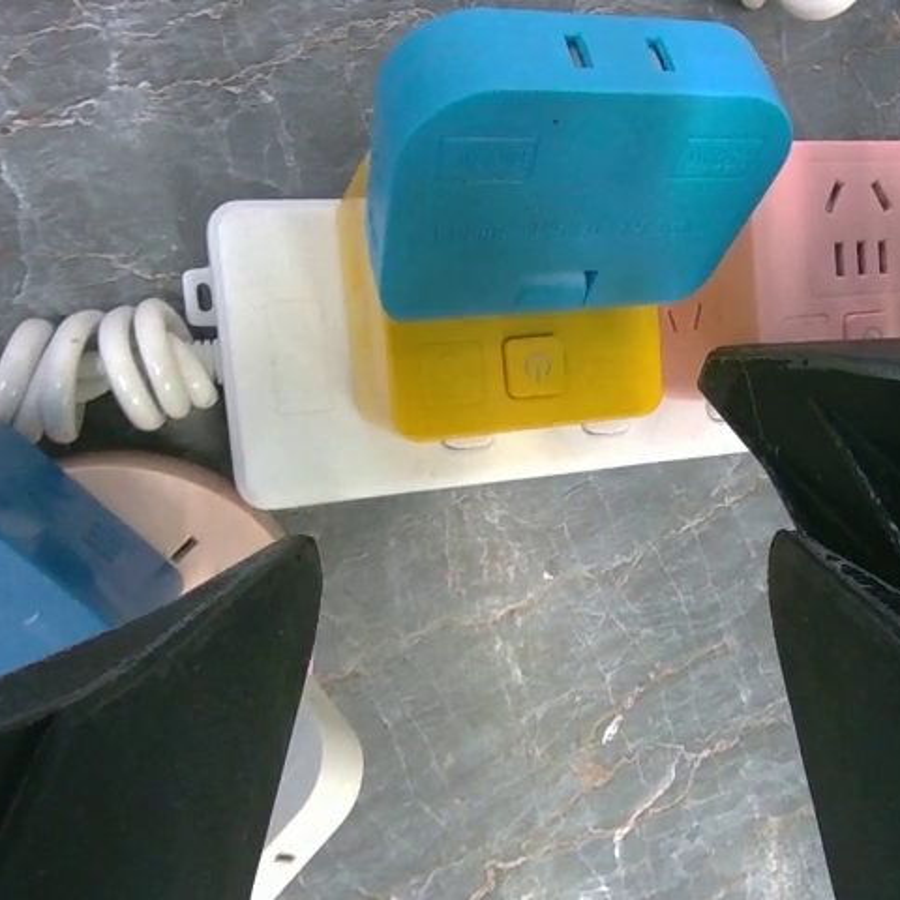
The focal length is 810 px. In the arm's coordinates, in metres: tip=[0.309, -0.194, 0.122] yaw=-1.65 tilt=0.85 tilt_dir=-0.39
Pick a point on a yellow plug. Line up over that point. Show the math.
Yellow plug: pixel (501, 374)
Going straight down, the gripper lands at: (445, 495)
Gap right in the picture: about -0.002 m
Gap up in the picture: about 0.033 m
Picture right, in the arm's axes = (cos(yaw), sin(yaw)) = (cos(-1.65), sin(-1.65)) = (-0.079, -0.997)
Picture up, in the arm's axes = (-sin(yaw), cos(yaw)) = (0.997, -0.079)
Move = gap right * picture right + gap up * picture up = -0.002 * (-0.079, -0.997) + 0.033 * (0.997, -0.079) = (0.033, -0.001) m
New position = tip + move = (0.309, -0.194) + (0.033, -0.001) = (0.342, -0.195) m
Distance to move = sqrt(0.033^2 + (-0.001)^2) = 0.033 m
Already lined up (within 0.02 m)? 0.033 >= 0.02, so no
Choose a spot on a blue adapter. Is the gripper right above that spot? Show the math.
Blue adapter: pixel (585, 132)
Going straight down, the gripper lands at: (445, 495)
Gap right in the picture: about -0.002 m
Gap up in the picture: about 0.067 m
Picture right, in the arm's axes = (cos(yaw), sin(yaw)) = (cos(-1.65), sin(-1.65)) = (-0.079, -0.997)
Picture up, in the arm's axes = (-sin(yaw), cos(yaw)) = (0.997, -0.079)
Move = gap right * picture right + gap up * picture up = -0.002 * (-0.079, -0.997) + 0.067 * (0.997, -0.079) = (0.067, -0.003) m
New position = tip + move = (0.309, -0.194) + (0.067, -0.003) = (0.376, -0.197) m
Distance to move = sqrt(0.067^2 + (-0.003)^2) = 0.067 m
Lined up (within 0.02 m)? 0.067 >= 0.02, so no
